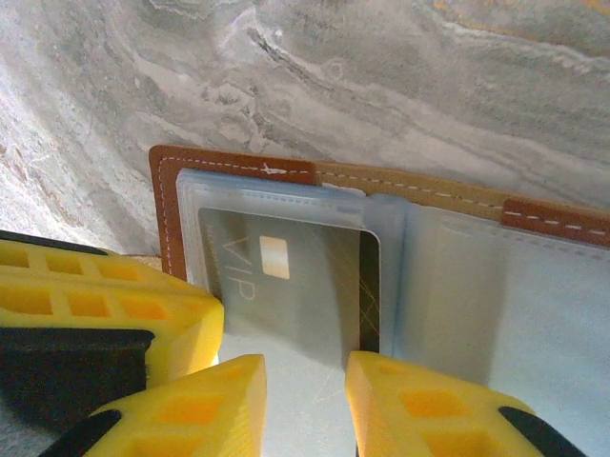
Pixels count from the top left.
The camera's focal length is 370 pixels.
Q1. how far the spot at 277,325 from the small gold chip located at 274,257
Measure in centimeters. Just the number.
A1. 2.1

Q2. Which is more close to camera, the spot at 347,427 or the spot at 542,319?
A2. spot at 542,319

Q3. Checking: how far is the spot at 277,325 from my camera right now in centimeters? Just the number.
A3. 10.3

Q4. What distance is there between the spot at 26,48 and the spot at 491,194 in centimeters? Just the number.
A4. 16.4

